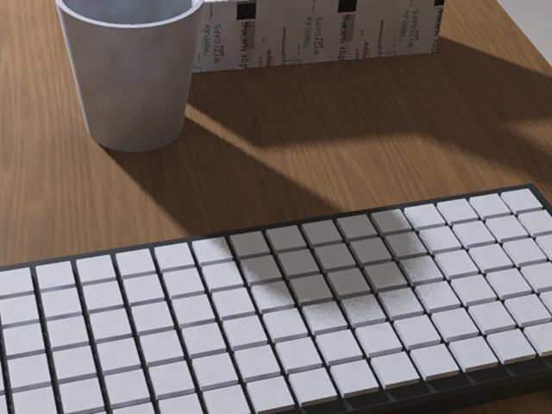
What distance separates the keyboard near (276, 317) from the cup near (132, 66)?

approx. 17 centimeters

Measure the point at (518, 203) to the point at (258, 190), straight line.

approx. 14 centimeters

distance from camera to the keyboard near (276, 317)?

approx. 46 centimeters

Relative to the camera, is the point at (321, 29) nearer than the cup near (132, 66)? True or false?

false

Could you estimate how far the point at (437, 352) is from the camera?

approx. 45 centimeters

